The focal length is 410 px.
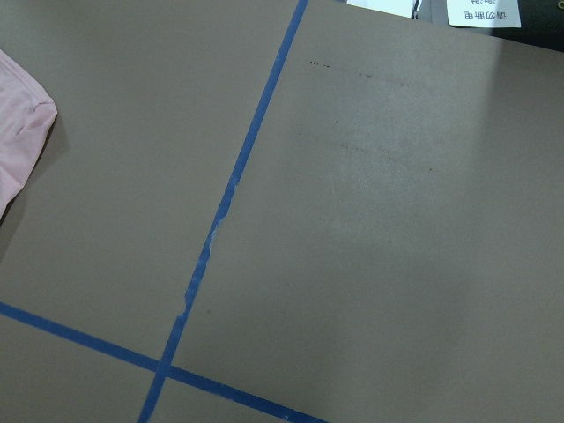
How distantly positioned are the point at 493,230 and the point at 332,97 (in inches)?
7.79

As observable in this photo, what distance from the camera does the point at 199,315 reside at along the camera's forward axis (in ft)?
1.189

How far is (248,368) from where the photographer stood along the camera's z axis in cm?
34.9

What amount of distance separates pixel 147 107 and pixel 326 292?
258 mm

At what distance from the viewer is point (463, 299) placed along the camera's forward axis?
355mm

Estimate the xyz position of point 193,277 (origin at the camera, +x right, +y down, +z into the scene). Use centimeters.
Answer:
(-8.2, 6.1, 37.1)

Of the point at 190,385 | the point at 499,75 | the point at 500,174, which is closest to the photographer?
the point at 190,385

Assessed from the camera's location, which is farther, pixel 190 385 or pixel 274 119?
pixel 274 119

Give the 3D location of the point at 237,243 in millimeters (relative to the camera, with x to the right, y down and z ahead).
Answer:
(-42, 31, 377)

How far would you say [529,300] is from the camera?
1.154 ft

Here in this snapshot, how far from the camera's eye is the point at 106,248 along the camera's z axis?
383 millimetres

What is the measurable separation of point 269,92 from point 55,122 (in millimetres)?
223

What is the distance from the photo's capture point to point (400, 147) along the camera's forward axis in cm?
39.4

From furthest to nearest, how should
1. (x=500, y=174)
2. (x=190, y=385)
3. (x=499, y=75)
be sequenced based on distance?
1. (x=499, y=75)
2. (x=500, y=174)
3. (x=190, y=385)

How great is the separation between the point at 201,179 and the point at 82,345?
0.183 m

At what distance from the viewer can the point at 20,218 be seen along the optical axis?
0.396 meters

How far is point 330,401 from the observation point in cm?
33.9

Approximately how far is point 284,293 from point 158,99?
0.775ft

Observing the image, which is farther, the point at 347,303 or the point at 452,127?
the point at 452,127

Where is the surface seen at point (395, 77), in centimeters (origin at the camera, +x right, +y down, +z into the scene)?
(11.4, -13.4, 41.3)

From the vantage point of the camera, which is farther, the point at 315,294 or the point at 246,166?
the point at 246,166

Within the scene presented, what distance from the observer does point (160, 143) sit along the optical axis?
0.408 m

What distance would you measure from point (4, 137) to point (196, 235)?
23.1cm
